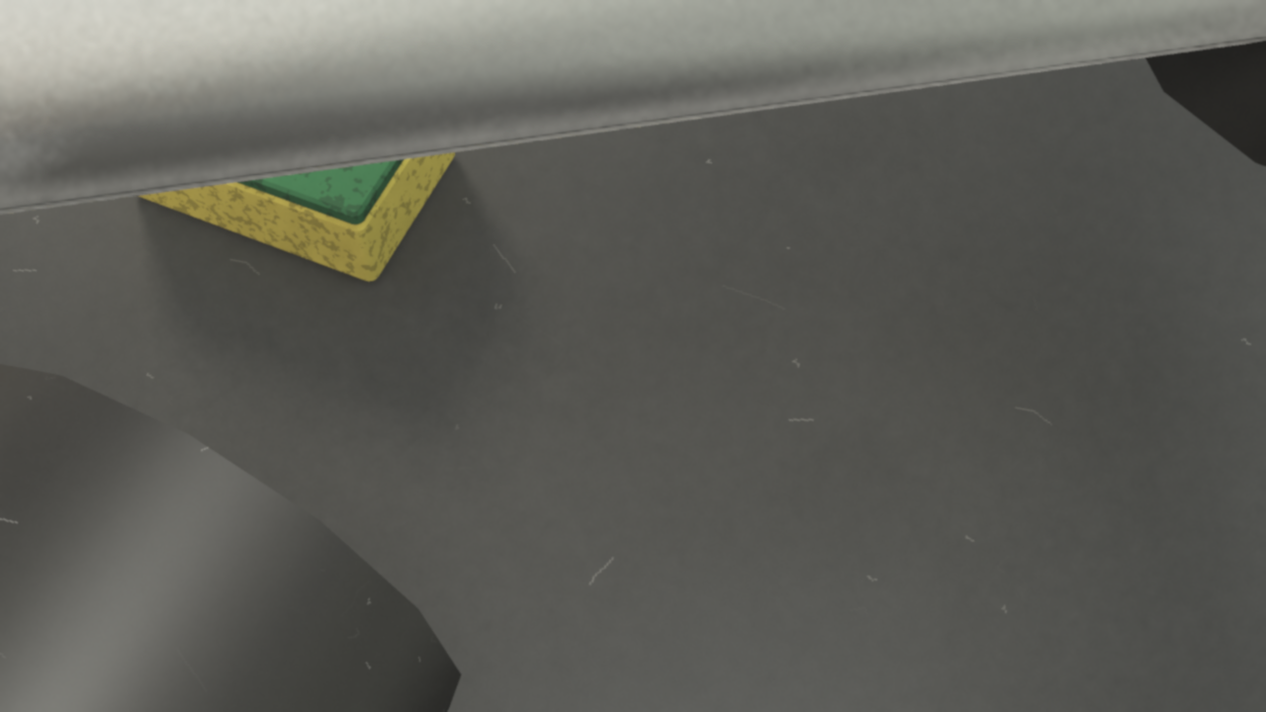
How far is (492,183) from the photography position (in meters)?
0.51

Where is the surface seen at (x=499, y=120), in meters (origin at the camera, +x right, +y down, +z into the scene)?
(-0.016, -0.029, 0.196)

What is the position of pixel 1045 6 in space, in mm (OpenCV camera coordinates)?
(54, -45, 206)

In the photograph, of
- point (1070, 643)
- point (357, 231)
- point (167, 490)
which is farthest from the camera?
point (357, 231)

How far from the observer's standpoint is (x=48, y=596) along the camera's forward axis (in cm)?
19.5

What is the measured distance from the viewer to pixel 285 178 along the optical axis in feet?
1.52

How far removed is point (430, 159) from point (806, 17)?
1.015 ft

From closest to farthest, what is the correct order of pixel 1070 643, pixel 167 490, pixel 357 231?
pixel 167 490 → pixel 1070 643 → pixel 357 231

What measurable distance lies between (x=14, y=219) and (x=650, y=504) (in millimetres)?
223

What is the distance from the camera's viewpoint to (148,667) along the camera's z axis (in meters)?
0.20

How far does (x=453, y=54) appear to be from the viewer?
18.2 centimetres

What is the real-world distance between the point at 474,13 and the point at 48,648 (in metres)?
0.09

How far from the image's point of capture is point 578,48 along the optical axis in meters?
0.19

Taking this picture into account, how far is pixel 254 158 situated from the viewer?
189mm

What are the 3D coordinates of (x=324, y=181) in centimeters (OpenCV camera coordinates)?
(-9.0, -5.1, 46.2)

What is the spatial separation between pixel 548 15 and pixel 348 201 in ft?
0.93

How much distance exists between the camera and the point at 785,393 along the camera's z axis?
46.6 cm

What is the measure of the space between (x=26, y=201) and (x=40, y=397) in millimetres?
36

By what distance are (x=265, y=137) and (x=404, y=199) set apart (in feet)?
0.98

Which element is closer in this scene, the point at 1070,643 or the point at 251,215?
the point at 1070,643

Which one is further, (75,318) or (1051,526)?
(75,318)

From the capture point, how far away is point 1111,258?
0.49m
